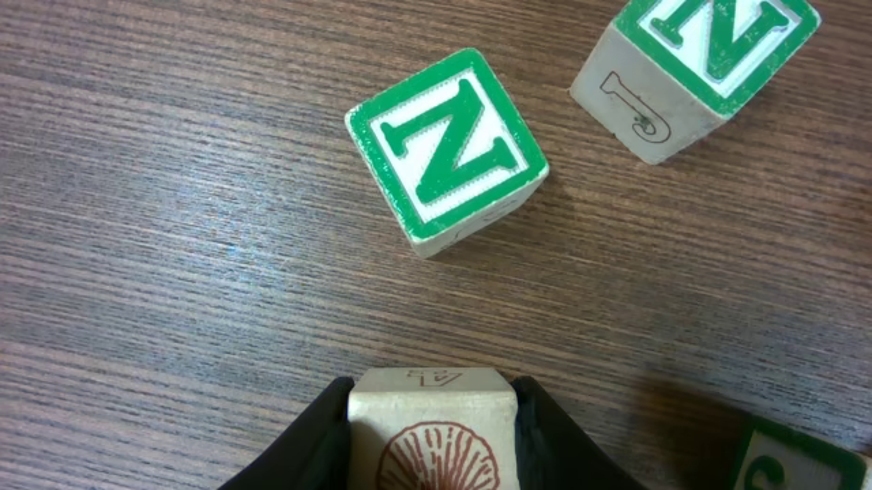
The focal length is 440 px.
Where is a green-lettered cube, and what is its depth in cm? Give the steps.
Pixel: (440, 134)
Edge pixels: (381, 188), (517, 112)
Size in the image = √((517 - 381)² + (188 - 112)²) = 156 px
True size ≈ 2.9 cm
Distance = focal length · true size / size in the image = 440 · 2.9 / 156 = 8.2 cm
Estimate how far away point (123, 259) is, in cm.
11.3
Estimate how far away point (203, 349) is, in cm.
11.0
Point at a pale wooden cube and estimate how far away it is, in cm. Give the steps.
Pixel: (431, 415)
Edge pixels: (352, 428), (514, 428)
Size in the image = 514 - 352 = 162 px
True size ≈ 2.8 cm
Distance = focal length · true size / size in the image = 440 · 2.8 / 162 = 7.6 cm
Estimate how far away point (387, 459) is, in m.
0.075
